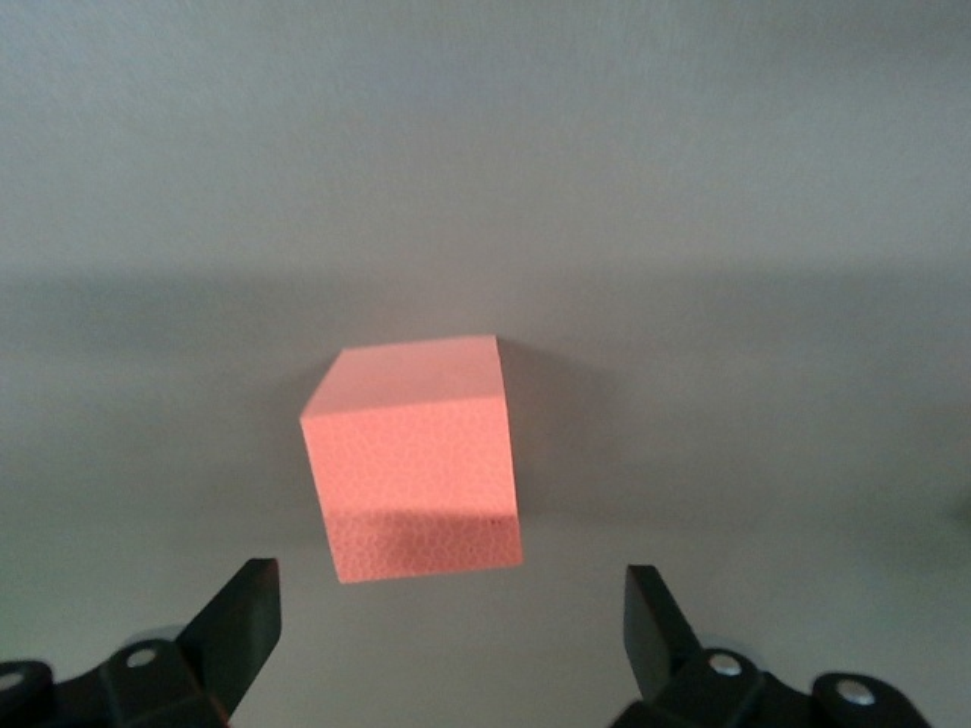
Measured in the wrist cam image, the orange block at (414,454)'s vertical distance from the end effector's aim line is 4 cm up.
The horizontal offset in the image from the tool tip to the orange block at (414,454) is 1 cm to the left.
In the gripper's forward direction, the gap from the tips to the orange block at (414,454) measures 1 cm.
